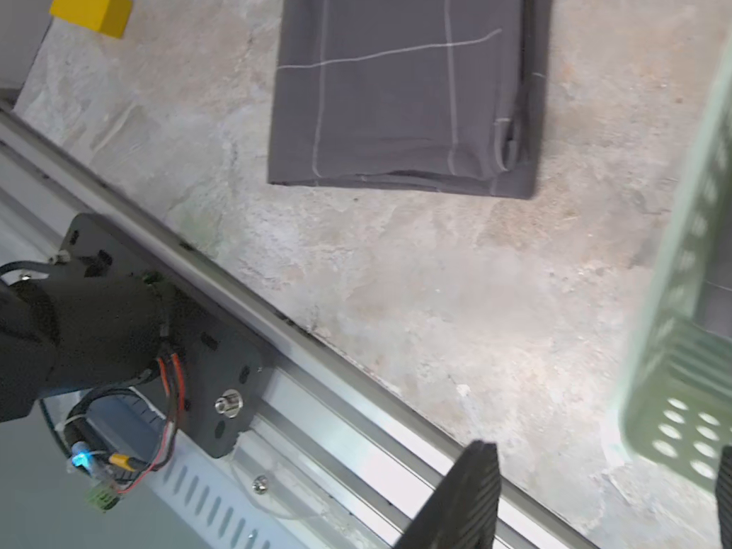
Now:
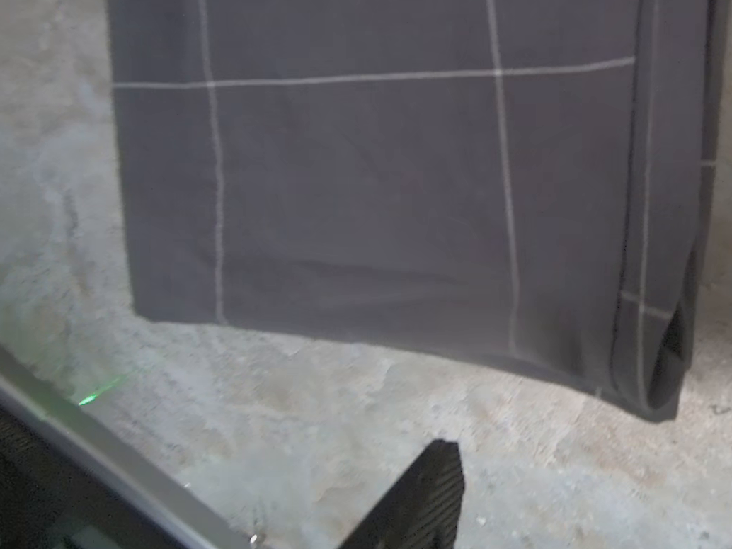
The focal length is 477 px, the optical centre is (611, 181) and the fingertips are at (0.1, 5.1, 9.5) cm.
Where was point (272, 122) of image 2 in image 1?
[348, 77]
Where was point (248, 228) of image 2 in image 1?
[331, 126]
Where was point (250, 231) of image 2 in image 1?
[332, 127]
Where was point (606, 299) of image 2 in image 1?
[488, 129]
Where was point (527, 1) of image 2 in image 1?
[462, 18]
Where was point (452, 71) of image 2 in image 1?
[428, 45]
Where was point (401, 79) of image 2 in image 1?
[407, 55]
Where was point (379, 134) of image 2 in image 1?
[396, 80]
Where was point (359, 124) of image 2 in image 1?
[387, 77]
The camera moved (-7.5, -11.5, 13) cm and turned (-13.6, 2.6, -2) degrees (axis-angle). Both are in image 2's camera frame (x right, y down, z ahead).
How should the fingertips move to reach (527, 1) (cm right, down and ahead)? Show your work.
Match in image 1: (462, 18)
Lens distortion: small, but non-square pixels can throw off triangulation
Depth ≈ 12.1 cm
Right of the camera ≈ -2.1 cm
Down from the camera ≈ -4.3 cm
Offset = (right, down, depth) − fingertips = (-2.1, -4.3, 12.1) − (0.1, 5.1, 9.5) = (-2.2, -9.4, 2.6) cm
Between the fingers? no
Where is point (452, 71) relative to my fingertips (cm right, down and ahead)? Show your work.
Match in image 1: (428, 45)
Lens distortion: small, but non-square pixels can throw off triangulation
Depth ≈ 12.6 cm
Right of the camera ≈ -4.2 cm
Down from the camera ≈ -2.7 cm
Offset = (right, down, depth) − fingertips = (-4.2, -2.7, 12.6) − (0.1, 5.1, 9.5) = (-4.3, -7.8, 3.1) cm
Between the fingers? no
